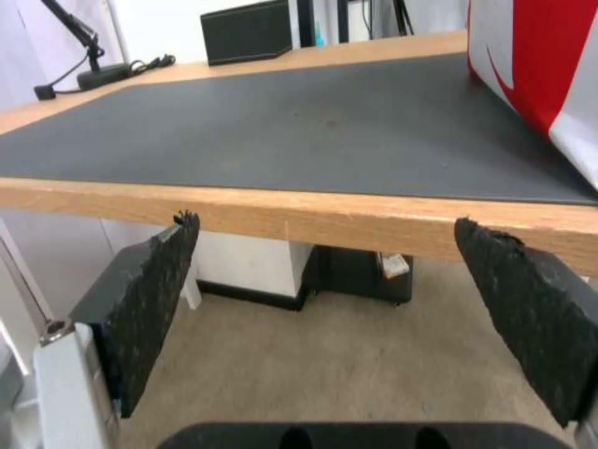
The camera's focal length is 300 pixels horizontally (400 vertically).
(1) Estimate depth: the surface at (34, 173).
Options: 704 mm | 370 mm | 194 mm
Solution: 370 mm
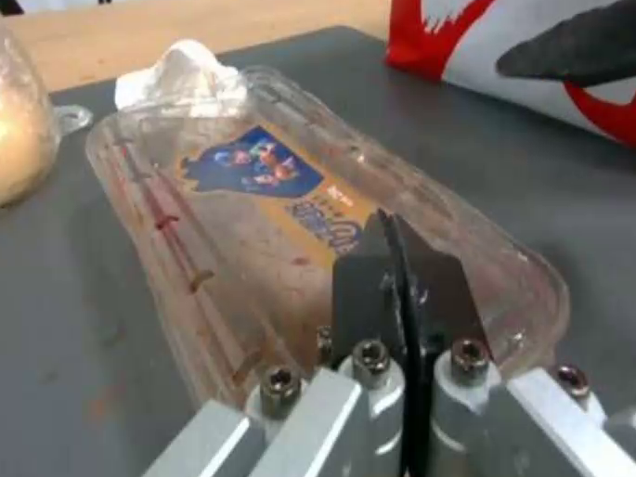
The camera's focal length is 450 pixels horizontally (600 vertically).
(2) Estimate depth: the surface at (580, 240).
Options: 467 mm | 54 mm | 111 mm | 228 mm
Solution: 228 mm
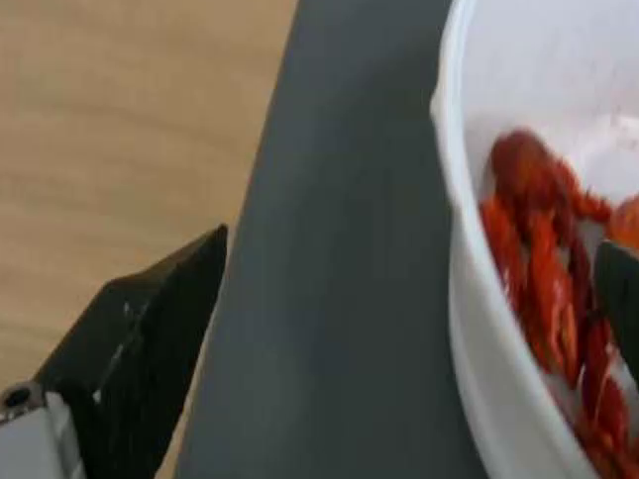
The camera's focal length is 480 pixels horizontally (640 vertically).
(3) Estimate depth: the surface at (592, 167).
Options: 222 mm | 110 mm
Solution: 222 mm
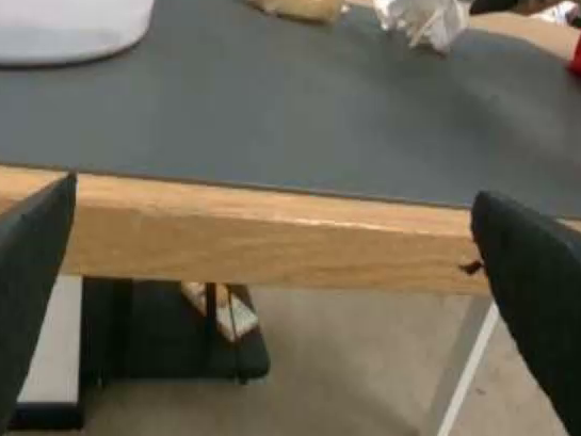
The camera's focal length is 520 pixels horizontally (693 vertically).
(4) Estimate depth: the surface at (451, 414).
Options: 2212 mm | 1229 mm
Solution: 1229 mm
